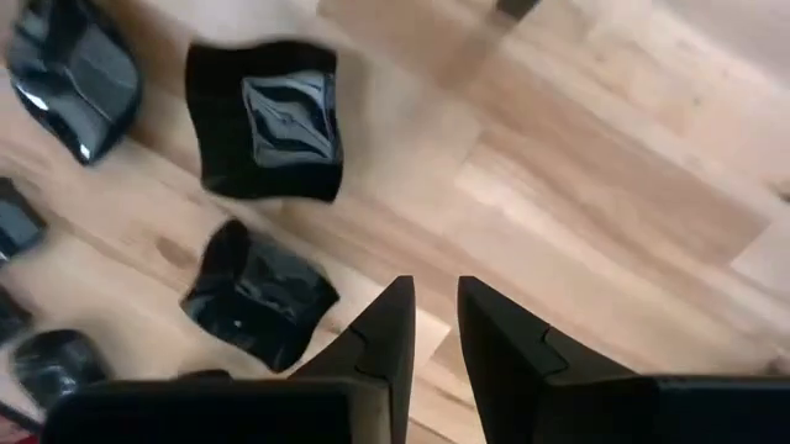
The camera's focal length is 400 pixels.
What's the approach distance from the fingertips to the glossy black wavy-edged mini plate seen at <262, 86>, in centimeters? The glossy black wavy-edged mini plate seen at <262, 86> is 14.5 cm ahead.
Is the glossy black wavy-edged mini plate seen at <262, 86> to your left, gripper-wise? Yes.
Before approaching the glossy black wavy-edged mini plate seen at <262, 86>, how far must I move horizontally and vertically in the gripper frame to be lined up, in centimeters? The sideways and vertical offset from the gripper's axis to the glossy black wavy-edged mini plate seen at <262, 86> is 9.2 cm to the left and 4.8 cm up.
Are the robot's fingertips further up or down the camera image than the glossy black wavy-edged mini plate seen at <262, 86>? In the camera image, the robot's fingertips appear further down.
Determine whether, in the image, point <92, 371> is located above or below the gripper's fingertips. Point <92, 371> appears below the gripper's fingertips in the image.
